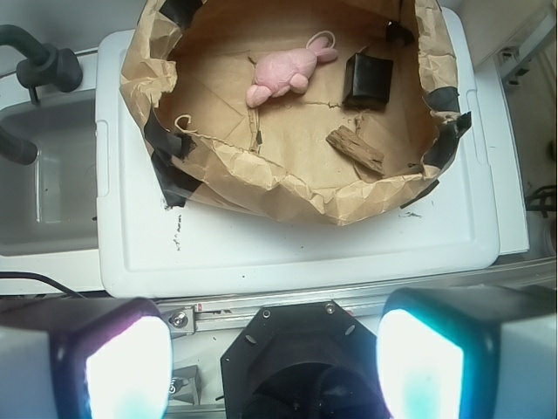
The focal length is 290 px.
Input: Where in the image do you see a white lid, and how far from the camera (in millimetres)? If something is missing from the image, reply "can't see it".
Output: (288, 245), 297 millimeters
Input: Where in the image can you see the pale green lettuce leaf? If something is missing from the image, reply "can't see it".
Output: can't see it
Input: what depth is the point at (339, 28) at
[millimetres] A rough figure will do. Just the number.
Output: 307
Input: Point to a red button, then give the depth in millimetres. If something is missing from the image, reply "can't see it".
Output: can't see it
